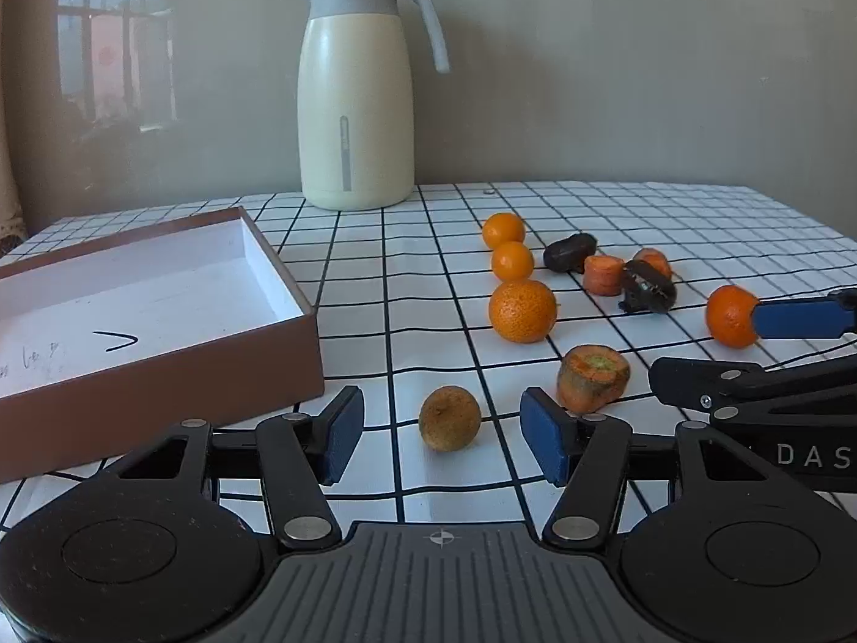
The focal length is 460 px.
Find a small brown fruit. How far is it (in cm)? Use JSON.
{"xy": [449, 418], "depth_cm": 18.0}
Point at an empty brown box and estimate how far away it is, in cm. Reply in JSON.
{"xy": [137, 305], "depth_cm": 29.1}
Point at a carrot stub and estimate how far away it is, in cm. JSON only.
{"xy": [593, 376], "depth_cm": 20.0}
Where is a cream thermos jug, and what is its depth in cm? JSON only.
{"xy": [357, 91], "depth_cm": 43.7}
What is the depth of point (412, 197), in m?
0.54
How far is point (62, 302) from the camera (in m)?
0.29
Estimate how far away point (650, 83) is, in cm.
59.2
